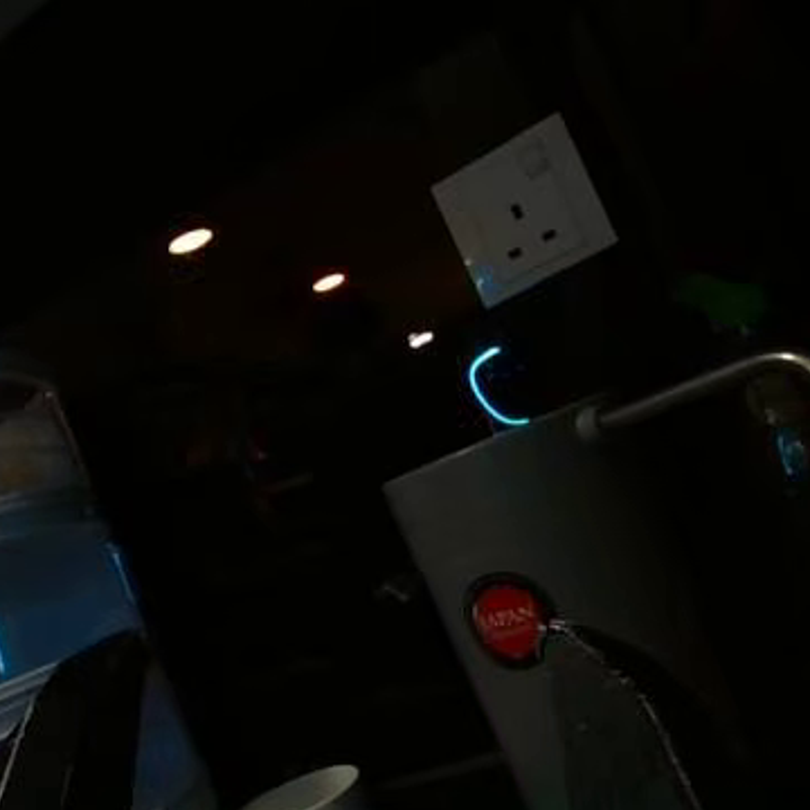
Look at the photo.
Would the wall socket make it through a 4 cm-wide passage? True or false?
false
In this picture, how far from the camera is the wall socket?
about 57.3 cm
